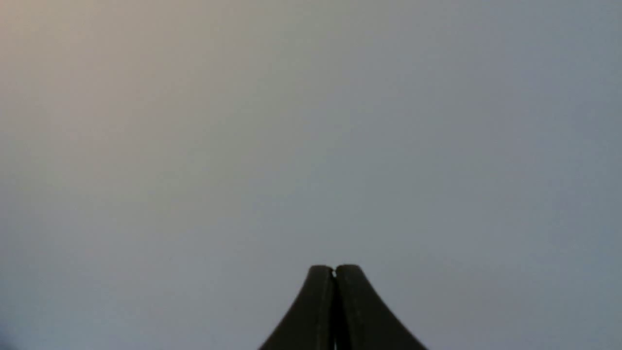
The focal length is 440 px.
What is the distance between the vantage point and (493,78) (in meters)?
0.406

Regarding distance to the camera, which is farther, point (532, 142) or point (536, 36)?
point (532, 142)

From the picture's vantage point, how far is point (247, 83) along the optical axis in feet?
1.544

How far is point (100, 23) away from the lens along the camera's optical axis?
49.4 cm

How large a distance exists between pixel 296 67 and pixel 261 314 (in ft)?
1.079

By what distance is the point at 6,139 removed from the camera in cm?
59.7

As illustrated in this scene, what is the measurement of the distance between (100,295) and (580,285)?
25.04 inches

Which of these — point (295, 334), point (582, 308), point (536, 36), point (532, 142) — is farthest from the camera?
point (582, 308)

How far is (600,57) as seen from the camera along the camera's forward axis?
381 millimetres

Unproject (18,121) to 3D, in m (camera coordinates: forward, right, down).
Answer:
(0.579, -0.395, -0.080)

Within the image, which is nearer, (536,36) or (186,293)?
(536,36)

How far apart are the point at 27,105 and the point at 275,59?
1.139 ft

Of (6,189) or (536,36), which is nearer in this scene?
(536,36)

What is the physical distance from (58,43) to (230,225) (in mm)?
293

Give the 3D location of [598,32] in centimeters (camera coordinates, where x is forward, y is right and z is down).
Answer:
(37.5, 23.6, -12.8)

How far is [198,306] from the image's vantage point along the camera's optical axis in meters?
0.617

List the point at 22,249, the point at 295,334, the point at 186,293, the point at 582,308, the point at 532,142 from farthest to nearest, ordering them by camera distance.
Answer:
the point at 22,249, the point at 186,293, the point at 582,308, the point at 532,142, the point at 295,334

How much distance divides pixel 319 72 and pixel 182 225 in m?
0.273

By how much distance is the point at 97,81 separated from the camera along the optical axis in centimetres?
52.2

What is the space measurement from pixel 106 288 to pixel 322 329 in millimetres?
668

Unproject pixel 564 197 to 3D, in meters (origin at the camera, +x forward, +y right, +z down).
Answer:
(0.425, 0.234, 0.014)

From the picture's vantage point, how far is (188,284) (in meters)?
0.608

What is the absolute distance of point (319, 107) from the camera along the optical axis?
458 millimetres
